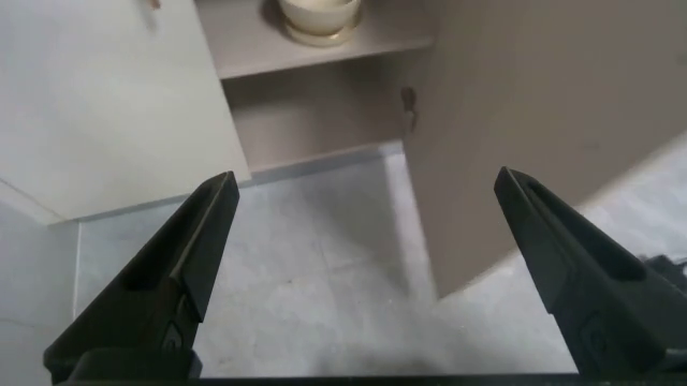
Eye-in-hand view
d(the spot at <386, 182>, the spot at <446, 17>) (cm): 46.1
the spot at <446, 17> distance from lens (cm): 58.5
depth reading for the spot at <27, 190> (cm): 64.0
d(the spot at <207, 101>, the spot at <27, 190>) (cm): 40.2
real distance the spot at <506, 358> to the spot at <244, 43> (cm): 85.0
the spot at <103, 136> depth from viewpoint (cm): 58.1
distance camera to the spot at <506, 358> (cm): 77.7
